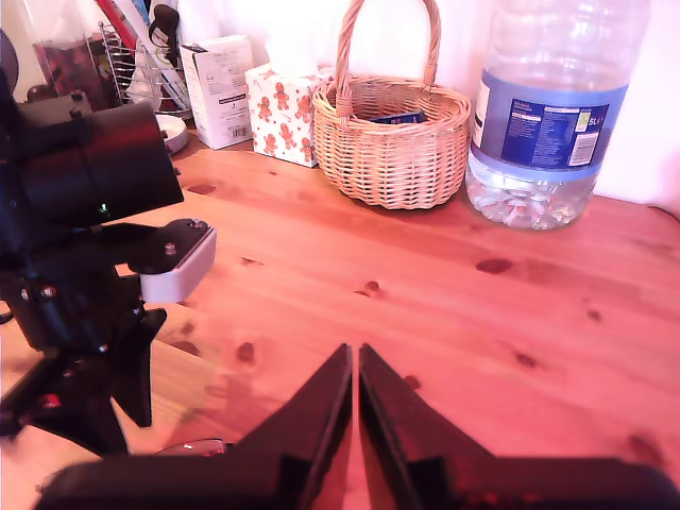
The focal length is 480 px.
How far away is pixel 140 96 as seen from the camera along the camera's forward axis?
2.701 ft

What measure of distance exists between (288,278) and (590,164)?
0.355m

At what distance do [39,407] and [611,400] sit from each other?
1.326 ft

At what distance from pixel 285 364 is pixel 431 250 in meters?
0.229

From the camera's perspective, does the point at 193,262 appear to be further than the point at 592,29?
No

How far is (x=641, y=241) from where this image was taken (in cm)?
56.9

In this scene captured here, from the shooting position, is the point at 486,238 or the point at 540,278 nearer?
the point at 540,278

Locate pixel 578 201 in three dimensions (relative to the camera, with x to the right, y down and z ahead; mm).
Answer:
(272, -66, 568)

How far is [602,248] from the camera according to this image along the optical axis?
56.0 cm

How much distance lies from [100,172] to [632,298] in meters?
0.490

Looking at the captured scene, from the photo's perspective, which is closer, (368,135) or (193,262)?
(193,262)

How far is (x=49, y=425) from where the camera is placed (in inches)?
10.89

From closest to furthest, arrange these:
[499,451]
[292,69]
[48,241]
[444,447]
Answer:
[444,447], [48,241], [499,451], [292,69]

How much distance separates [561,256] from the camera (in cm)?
54.7

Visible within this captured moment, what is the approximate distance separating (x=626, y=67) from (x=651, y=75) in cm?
9.7

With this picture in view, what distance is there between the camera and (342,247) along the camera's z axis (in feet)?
1.850

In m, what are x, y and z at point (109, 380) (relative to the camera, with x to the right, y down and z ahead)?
(-0.138, 0.072, 0.281)

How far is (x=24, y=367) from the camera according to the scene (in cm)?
42.4

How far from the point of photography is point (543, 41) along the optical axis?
47.9 centimetres

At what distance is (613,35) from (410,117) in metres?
0.270

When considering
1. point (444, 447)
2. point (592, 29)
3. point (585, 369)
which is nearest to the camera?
point (444, 447)

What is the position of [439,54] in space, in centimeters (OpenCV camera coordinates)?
(12.4, -27.3, 65.0)

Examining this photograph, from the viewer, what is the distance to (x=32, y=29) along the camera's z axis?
0.821 meters
